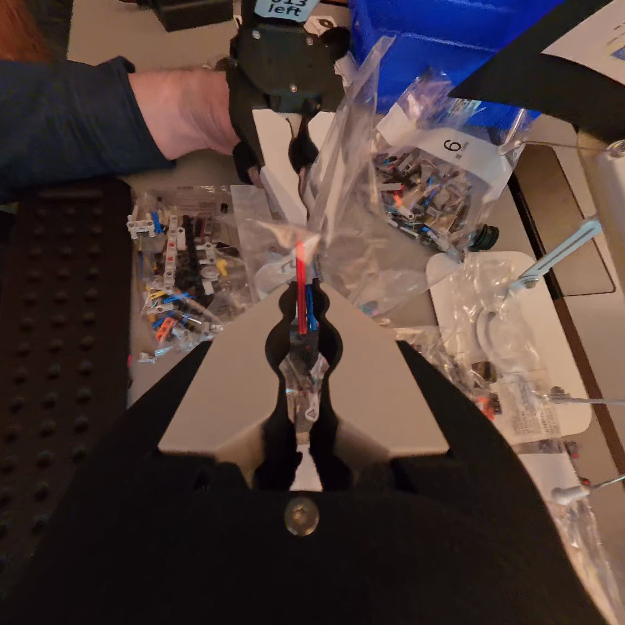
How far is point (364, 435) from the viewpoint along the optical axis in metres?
0.067

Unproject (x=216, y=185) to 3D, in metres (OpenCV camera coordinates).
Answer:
(-0.112, -0.148, 0.339)

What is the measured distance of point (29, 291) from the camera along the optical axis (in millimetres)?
249

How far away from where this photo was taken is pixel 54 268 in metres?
0.259

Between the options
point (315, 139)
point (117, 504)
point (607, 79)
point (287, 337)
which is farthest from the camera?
point (607, 79)

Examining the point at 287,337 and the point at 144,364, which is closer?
the point at 287,337

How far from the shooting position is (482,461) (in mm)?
63

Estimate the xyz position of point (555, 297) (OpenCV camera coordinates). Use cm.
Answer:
(32.1, -2.1, 39.8)

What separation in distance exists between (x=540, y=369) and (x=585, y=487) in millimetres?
152

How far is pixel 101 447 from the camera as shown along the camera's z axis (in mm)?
62

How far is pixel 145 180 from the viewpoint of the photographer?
0.321 metres

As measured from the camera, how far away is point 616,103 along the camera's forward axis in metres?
0.231

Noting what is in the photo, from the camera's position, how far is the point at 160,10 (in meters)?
0.374

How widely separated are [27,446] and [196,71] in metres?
0.334

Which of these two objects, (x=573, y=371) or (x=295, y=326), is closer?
(x=295, y=326)

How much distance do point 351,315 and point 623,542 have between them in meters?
0.440

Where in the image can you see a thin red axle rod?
(301, 288)

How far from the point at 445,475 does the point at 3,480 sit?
12.11 inches
